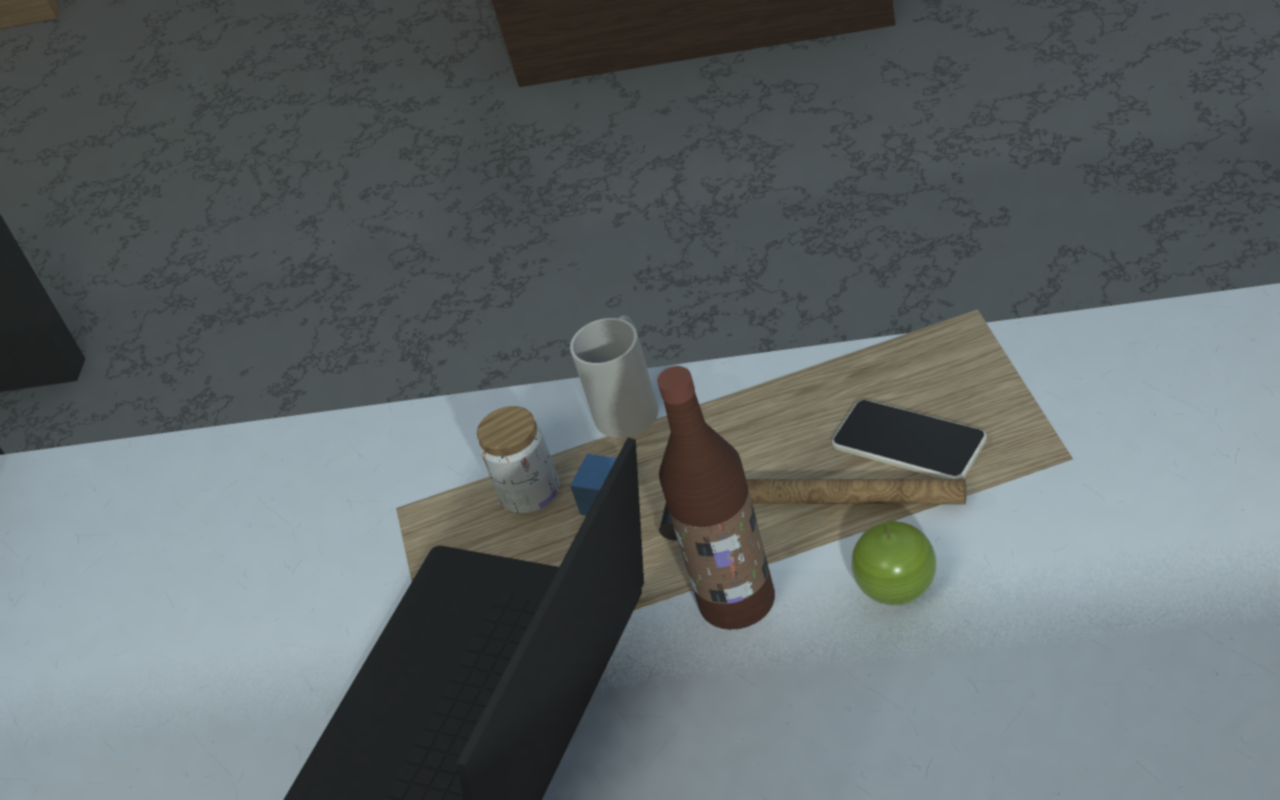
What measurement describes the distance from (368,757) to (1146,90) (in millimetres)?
2081

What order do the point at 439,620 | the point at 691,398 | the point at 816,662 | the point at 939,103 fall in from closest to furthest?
the point at 691,398, the point at 816,662, the point at 439,620, the point at 939,103

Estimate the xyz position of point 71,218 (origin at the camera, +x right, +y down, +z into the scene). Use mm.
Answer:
(-1151, -368, 3644)

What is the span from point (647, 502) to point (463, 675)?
0.271 meters

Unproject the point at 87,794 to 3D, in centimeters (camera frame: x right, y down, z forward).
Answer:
(-53.8, 38.4, 175.1)

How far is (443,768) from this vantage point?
5.455 ft

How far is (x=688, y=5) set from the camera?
3.478m

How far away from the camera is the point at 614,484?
62.47 inches

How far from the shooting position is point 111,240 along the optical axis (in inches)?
139.98

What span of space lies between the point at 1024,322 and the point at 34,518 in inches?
44.64

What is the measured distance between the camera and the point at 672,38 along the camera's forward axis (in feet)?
11.586

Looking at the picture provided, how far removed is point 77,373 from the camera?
3.254 m

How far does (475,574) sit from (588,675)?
21.4 cm

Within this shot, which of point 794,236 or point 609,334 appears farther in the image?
point 794,236

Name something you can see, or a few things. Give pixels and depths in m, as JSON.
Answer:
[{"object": "jar", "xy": [517, 459], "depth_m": 1.831}, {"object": "laptop", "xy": [466, 656], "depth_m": 1.753}]

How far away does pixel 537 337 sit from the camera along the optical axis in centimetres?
306.4

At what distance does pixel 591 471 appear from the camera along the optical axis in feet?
6.069

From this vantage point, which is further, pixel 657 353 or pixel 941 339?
pixel 657 353
